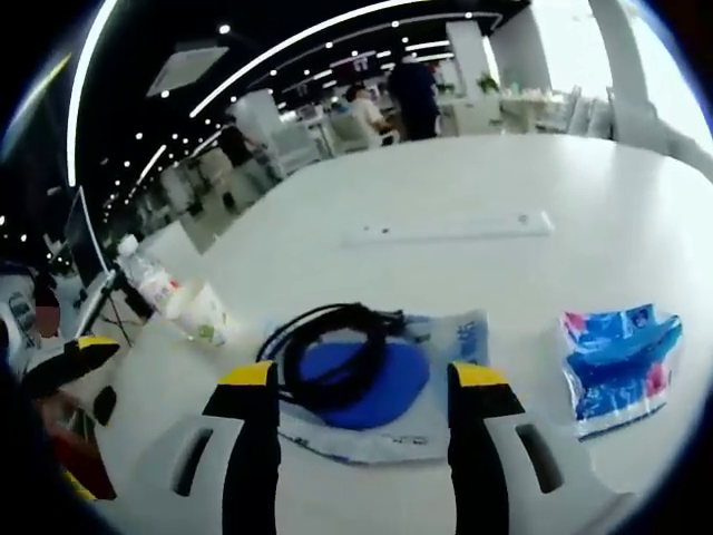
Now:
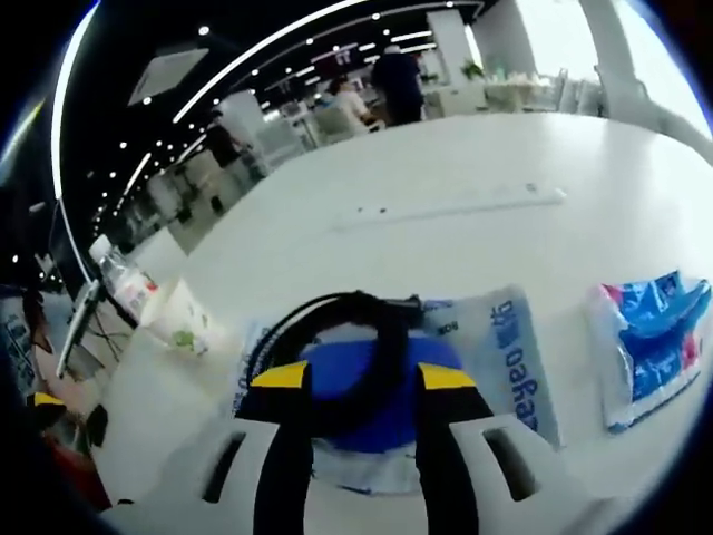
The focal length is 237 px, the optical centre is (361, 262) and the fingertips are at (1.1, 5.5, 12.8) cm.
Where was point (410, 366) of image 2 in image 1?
[391, 365]
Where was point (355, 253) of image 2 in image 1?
[359, 268]
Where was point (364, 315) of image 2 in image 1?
[361, 322]
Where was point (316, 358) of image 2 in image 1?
[314, 355]
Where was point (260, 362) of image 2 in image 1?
[265, 356]
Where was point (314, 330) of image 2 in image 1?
[319, 332]
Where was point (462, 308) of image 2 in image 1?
[436, 323]
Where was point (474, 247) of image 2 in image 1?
[458, 272]
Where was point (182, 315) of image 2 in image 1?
[206, 312]
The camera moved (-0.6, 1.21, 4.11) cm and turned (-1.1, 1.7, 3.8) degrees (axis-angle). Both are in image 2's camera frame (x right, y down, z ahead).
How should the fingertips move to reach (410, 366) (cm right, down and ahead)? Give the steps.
Same point in image 1: (391, 365)
Lens distortion: small
Without the rotation = (391, 365) rotated by (1.1, -1.7, -3.8) degrees = (390, 357)
Shift in x = 390 − 410 = -20 px
Pixels from centre = 390 − 361 = 29 px
Depth = (focal length × move right − pixels from centre × move ahead) / shift = (237 × (-0.6) − 29 × 4.11) / (-20) = (-142.2 − 119.19) / (-20) = -261.39 / (-20) = 13.1 cm
Right of the camera ≈ 2.9 cm
Down from the camera ≈ 6.3 cm
From the fingertips = (right, down, depth) − fingertips = (2.9, 6.3, 13.1) − (1.1, 5.5, 12.8) = (1.8, 0.8, 0.3) cm
Would the fingertips close on that exact spot? yes
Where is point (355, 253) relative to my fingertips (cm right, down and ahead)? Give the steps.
Same point in image 1: (359, 268)
Lens distortion: small
Without the rotation = (359, 268) rotated by (1.1, -1.7, -3.8) degrees = (352, 264)
Shift in y = 264 − 253 = 11 px
Pixels from centre = 264 − 262 = 2 px
Depth = (focal length × move down − pixels from centre × move ahead) / shift = (237 × 1.21 − 2 × 4.11) / 11 = (286.77 − 8.22) / 11 = 278.55 / 11 = 25.3 cm
Right of the camera = (x − centre x) × depth / focal length = (355 − 361) × 25.3 / 237 = -0.6 cm
Down from the camera = (y − centre y) × depth / focal length = (253 − 262) × 25.3 / 237 = -1.0 cm
From the fingertips = (right, down, depth) − fingertips = (-0.6, -1.0, 25.3) − (1.1, 5.5, 12.8) = (-1.7, -6.5, 12.5) cm
Would the fingertips close on that exact spot? no
